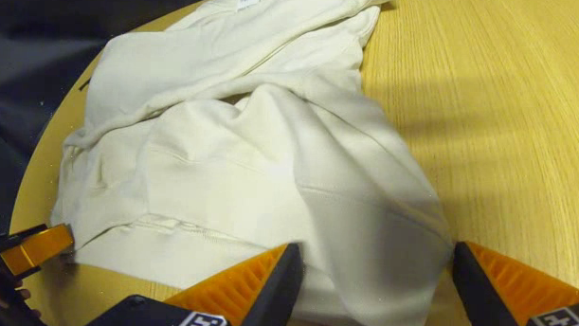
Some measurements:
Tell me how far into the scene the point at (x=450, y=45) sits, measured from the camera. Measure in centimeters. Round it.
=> The depth is 22 cm.
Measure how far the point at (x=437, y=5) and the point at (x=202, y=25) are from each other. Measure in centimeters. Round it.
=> They're about 33 cm apart.
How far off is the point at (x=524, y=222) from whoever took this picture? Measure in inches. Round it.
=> 5 in or so.
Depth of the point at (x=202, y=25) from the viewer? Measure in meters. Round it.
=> Somewhere near 0.40 m.
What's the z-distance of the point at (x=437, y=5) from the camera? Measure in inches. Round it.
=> 10 in from the camera.
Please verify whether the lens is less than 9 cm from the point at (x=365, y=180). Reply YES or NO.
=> NO
